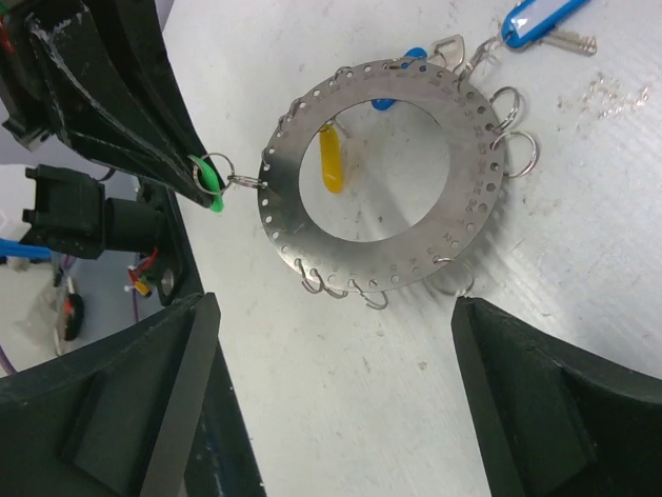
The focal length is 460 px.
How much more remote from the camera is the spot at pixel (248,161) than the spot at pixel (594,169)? about 236 mm
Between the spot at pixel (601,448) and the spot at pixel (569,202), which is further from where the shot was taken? the spot at pixel (569,202)
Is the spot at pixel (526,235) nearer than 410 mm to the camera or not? yes
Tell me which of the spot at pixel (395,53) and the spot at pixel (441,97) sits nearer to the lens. the spot at pixel (441,97)
